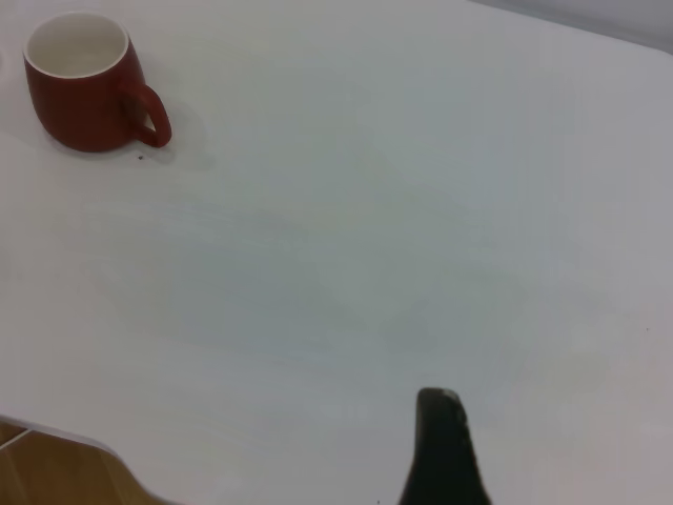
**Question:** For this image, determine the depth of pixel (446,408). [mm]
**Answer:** Estimated at 115 millimetres.

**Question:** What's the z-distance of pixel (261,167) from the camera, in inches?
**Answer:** Close to 22.7 inches.

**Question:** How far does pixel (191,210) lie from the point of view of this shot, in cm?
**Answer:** Looks like 54.7 centimetres.

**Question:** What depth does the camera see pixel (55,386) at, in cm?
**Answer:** It's about 46.1 centimetres away.

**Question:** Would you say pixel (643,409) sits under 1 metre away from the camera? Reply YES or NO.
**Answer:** YES.

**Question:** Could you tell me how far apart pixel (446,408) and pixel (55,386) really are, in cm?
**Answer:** roughly 41.3 centimetres

